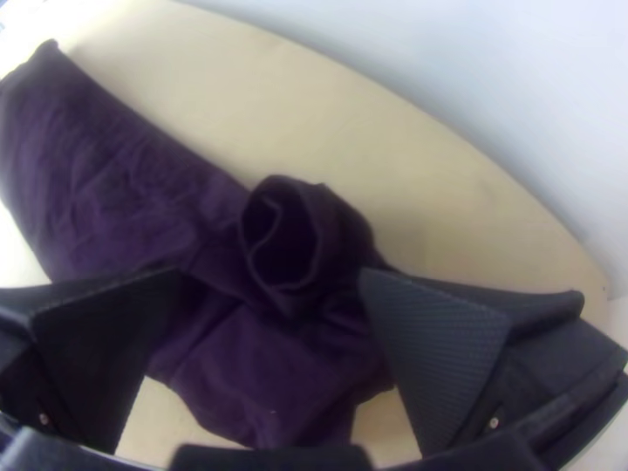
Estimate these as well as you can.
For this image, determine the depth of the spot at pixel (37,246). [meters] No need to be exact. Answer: About 0.19 m from the camera.
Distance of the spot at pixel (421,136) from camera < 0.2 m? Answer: no
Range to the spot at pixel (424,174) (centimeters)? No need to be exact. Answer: Looks like 27 cm.
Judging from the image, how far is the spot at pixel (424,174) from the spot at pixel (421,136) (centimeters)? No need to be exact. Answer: I get 4 cm.
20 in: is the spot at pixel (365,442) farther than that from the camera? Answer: no
